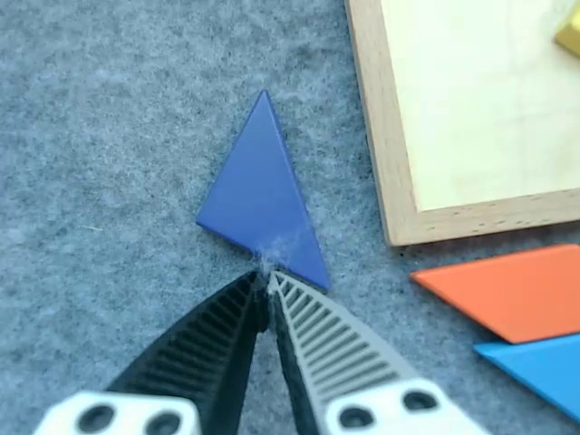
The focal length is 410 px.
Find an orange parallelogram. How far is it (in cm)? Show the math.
Pixel: (522, 294)
Edge pixels: (495, 257), (510, 342)
Size in the image = √((510 - 495)² + (342 - 257)²) = 86 px
Actual size ≈ 2.3 cm
Distance = focal length × actual size / size in the image = 410 × 2.3 / 86 = 11.0 cm
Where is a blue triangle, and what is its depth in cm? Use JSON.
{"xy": [255, 207], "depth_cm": 12.2}
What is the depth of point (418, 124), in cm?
12.6
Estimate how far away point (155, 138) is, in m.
0.13
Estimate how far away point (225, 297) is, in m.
0.11
